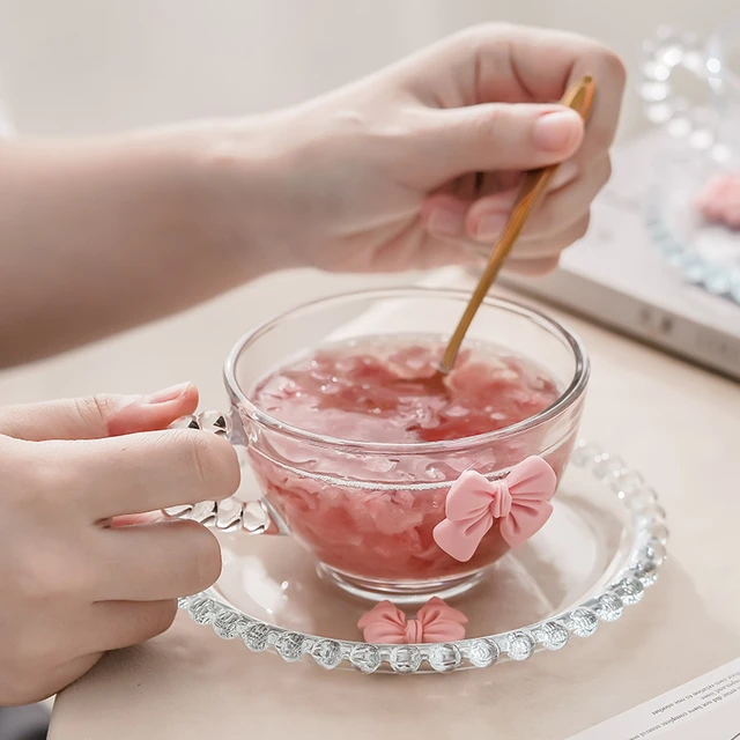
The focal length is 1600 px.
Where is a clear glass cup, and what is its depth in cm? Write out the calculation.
Pixel: (387, 479)
Edge pixels: (172, 513), (582, 350)
Apparent size = √((582 − 172)² + (513 − 350)²) = 441 px
Real size ≈ 11.6 cm
Distance = focal length × real size ÷ apparent size = 1600 × 11.6 ÷ 441 = 42.1 cm
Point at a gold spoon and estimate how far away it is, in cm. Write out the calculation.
Pixel: (516, 224)
Edge pixels: (439, 370), (590, 79)
Apparent size = √((590 − 439)² + (370 − 79)²) = 328 px
Real size ≈ 10.2 cm
Distance = focal length × real size ÷ apparent size = 1600 × 10.2 ÷ 328 = 49.8 cm
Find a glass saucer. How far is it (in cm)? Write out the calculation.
Pixel: (496, 612)
Edge pixels: (198, 622), (663, 546)
Apparent size = √((663 − 198)² + (622 − 546)²) = 471 px
Real size ≈ 12.9 cm
Distance = focal length × real size ÷ apparent size = 1600 × 12.9 ÷ 471 = 43.8 cm
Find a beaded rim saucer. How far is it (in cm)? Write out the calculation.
Pixel: (485, 645)
Edge pixels: (224, 638), (665, 545)
Apparent size = √((665 − 224)² + (638 − 545)²) = 451 px
Real size ≈ 11.6 cm
Distance = focal length × real size ÷ apparent size = 1600 × 11.6 ÷ 451 = 41.2 cm
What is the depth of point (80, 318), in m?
0.582
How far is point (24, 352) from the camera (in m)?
0.580
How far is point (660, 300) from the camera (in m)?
0.592
